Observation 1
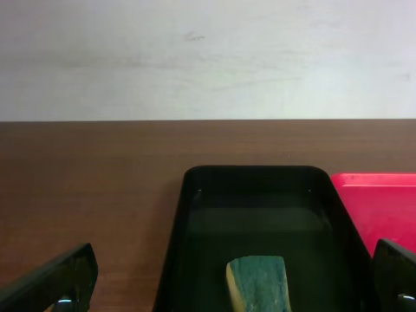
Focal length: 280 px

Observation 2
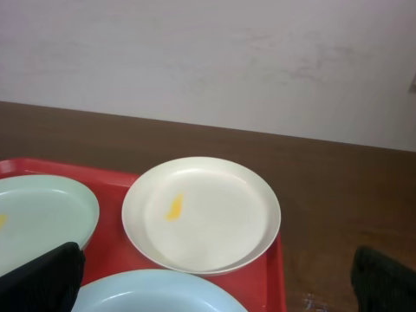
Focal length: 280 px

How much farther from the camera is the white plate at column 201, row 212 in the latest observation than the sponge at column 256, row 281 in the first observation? 114 mm
